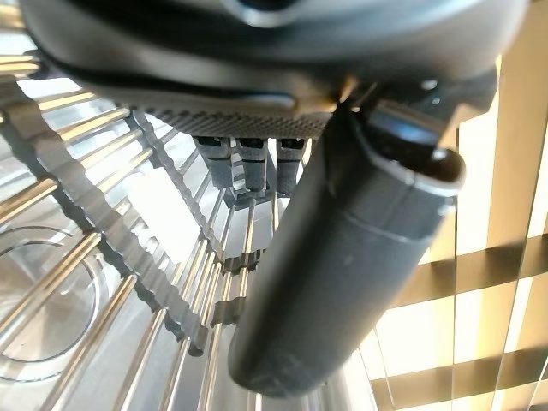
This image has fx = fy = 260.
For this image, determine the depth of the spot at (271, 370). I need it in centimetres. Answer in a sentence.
The spot at (271, 370) lies at roughly 6.4 centimetres from the camera.

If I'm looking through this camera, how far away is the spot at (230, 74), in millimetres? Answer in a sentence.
The spot at (230, 74) has a depth from the camera of 48 millimetres.

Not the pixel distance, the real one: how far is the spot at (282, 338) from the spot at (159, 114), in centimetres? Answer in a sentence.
Measured point to point, the spot at (282, 338) and the spot at (159, 114) are 6.1 centimetres apart.

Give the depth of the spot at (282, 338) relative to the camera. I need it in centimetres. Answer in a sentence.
Looking through the camera, the spot at (282, 338) is about 6.0 centimetres away.

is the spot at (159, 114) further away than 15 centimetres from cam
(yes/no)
no

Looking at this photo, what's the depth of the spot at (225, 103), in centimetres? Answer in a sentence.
Measured from the camera, the spot at (225, 103) is 5.6 centimetres away.

